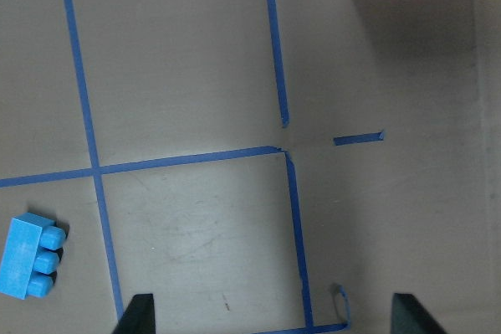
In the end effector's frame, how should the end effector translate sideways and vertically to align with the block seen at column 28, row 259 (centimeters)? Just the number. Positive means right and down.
(-27.6, 9.6)
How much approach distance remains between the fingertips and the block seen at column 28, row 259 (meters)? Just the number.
0.296
